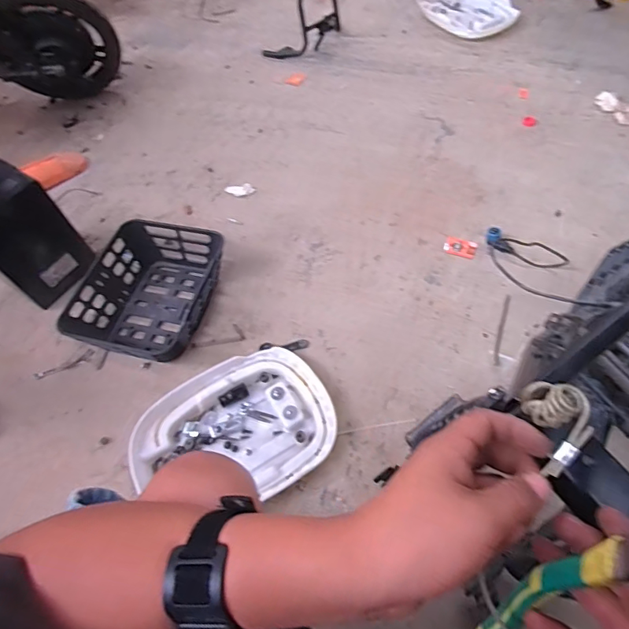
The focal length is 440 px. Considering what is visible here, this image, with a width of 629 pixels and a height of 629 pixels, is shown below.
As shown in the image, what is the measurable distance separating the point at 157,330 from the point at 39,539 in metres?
0.762

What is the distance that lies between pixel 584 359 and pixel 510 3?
78.78 inches

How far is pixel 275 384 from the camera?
2.887 ft

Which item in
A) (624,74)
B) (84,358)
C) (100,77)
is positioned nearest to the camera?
(84,358)

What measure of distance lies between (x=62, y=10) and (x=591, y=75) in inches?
68.09

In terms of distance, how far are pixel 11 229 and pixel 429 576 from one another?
101.4 cm

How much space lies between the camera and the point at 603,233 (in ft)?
3.493

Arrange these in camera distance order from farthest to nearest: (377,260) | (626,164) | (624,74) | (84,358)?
1. (624,74)
2. (626,164)
3. (377,260)
4. (84,358)

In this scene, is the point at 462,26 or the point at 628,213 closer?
the point at 628,213

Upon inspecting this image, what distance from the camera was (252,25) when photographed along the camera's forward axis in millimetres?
1897

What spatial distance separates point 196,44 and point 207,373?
1.590 meters

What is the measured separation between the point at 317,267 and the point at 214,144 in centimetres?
61.6

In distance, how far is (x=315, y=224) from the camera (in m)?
1.152

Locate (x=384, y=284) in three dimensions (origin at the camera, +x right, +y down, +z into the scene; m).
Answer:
(0.165, -0.071, 1.039)

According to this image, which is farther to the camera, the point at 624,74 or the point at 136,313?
the point at 624,74

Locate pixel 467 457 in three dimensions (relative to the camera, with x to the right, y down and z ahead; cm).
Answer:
(8.8, 8.3, 25.6)

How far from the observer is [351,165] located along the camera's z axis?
1.280 meters

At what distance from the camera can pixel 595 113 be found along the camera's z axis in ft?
4.397

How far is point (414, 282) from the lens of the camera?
1030 millimetres

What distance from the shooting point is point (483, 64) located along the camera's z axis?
158.3cm

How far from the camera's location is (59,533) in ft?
0.896

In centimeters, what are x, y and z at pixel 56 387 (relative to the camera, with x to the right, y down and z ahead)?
(-54.4, 15.5, 93.6)
